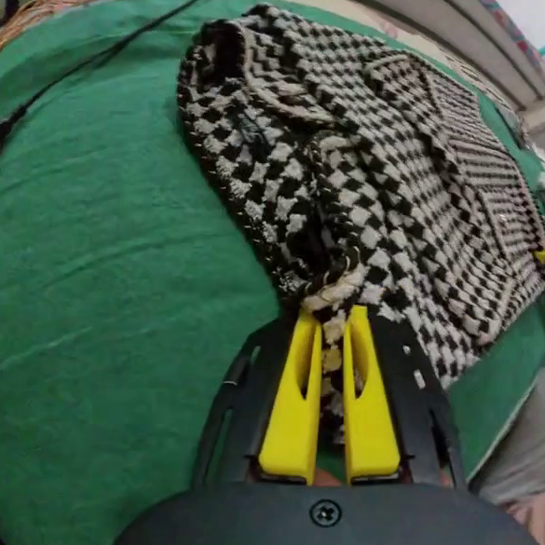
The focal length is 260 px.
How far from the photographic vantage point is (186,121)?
0.146 metres

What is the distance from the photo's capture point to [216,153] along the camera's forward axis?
0.464ft

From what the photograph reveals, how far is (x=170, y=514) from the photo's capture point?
0.042 meters

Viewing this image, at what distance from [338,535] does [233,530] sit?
22 mm

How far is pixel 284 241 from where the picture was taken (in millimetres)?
133

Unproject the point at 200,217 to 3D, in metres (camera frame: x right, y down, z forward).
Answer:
(-0.039, -0.030, 0.140)

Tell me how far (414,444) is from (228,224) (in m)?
0.130

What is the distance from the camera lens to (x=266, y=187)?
141 mm

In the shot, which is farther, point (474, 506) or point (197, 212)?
point (197, 212)

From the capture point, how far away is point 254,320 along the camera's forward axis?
0.136 metres

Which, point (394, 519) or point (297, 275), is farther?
point (297, 275)

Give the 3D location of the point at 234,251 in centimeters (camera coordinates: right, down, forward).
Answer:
(-2.0, -1.1, 14.0)

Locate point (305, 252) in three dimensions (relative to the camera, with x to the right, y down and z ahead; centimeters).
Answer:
(1.6, -1.0, 13.3)

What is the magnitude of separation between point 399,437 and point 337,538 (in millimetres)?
34

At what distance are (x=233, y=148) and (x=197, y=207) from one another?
0.039 m

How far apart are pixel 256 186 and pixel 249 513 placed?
0.453ft

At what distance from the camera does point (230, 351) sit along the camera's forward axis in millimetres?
136

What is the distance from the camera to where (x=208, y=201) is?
0.470 ft

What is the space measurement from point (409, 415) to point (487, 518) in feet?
0.123

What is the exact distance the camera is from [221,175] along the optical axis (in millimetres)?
140
